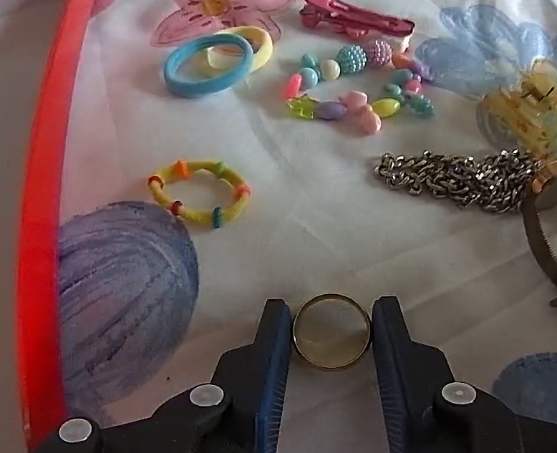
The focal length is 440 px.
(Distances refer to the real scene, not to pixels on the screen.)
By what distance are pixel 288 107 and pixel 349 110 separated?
2.5cm

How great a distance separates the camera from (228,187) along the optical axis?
14.8cm

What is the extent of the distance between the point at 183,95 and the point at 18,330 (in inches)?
4.69

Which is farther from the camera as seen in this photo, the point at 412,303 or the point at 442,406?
the point at 412,303

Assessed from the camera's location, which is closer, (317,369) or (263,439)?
(263,439)

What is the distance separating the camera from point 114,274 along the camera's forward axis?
134mm

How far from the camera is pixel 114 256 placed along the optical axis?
13.7cm

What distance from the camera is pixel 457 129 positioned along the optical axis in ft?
0.552

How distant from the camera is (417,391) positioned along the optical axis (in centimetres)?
8.2

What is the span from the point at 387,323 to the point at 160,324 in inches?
2.60

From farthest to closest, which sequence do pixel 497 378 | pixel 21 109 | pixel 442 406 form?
pixel 21 109 > pixel 497 378 > pixel 442 406

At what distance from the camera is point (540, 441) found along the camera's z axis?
65 millimetres

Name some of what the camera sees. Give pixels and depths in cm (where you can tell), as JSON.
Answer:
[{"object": "silver chain", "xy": [459, 175]}, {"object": "bright bead bracelet", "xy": [361, 88]}, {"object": "gold ring", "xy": [330, 361]}, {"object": "open red box", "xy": [37, 210], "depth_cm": 11.9}, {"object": "pink clip", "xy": [353, 16], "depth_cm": 19.7}, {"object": "yellow beaded hair tie", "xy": [200, 192]}]

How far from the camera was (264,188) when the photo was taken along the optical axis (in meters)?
0.153

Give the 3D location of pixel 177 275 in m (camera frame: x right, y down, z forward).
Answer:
(-0.032, 0.015, 0.134)

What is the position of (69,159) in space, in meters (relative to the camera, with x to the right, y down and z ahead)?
(-0.082, -0.025, 0.158)

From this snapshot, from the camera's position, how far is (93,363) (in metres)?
0.121

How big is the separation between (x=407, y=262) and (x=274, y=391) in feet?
0.225
